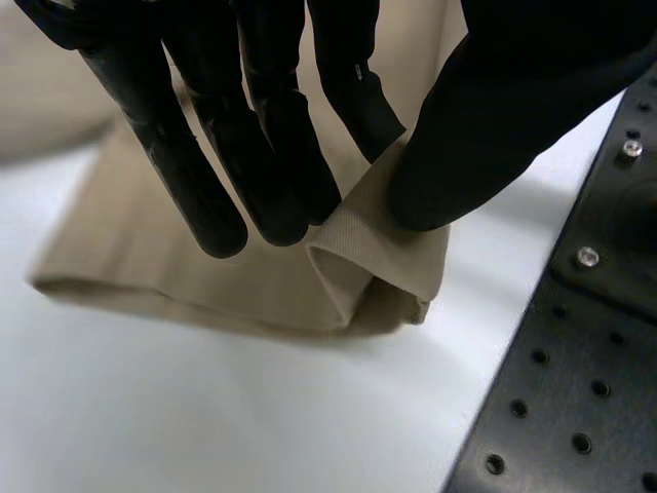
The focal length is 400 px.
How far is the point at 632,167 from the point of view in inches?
11.28

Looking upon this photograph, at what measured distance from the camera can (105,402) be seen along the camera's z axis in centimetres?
24.8

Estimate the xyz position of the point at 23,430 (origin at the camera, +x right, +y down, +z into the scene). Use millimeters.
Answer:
(-185, 109, 241)

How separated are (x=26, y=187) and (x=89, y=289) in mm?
120

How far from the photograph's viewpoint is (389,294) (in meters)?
0.274

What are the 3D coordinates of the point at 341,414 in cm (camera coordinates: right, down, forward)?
(0.7, 9.8, 24.0)

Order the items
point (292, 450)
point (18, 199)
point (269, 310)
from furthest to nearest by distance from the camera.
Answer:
point (18, 199)
point (269, 310)
point (292, 450)

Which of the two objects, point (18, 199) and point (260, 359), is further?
point (18, 199)

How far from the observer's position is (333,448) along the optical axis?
231mm

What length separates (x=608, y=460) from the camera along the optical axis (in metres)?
0.205

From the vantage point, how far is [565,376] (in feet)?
0.742

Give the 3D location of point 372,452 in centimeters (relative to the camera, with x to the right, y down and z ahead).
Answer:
(2.4, 11.6, 22.9)

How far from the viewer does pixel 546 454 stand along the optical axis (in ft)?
0.681

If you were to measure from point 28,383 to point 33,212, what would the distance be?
0.137 metres

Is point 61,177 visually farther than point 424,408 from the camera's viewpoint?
Yes

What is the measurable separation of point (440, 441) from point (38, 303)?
280 mm

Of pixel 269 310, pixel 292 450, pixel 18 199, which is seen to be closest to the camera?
pixel 292 450

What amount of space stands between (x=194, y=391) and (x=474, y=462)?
16.6cm

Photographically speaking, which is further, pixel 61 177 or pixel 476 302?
pixel 61 177

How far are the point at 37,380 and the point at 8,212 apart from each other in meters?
0.145

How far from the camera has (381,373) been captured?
25.0 centimetres

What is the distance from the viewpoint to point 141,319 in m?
0.272

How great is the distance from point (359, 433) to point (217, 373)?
0.095 metres
